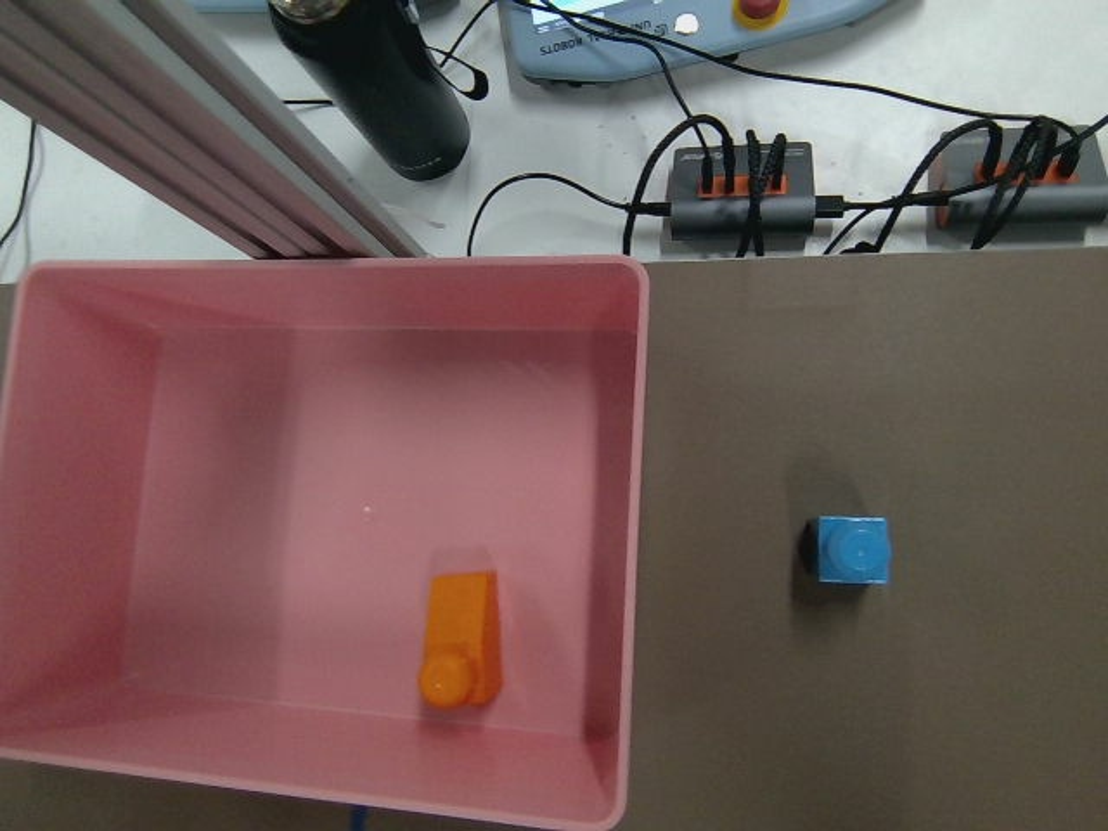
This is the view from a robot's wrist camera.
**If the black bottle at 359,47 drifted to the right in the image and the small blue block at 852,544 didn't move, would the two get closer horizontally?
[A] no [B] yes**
[B]

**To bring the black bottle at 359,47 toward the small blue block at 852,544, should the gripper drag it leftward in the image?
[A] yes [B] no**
[B]

